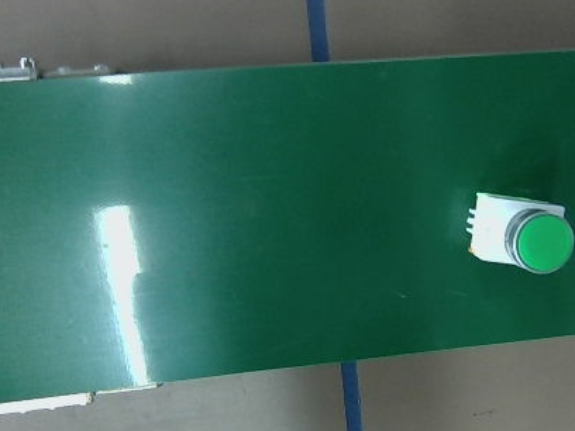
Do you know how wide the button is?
about 2.7 cm

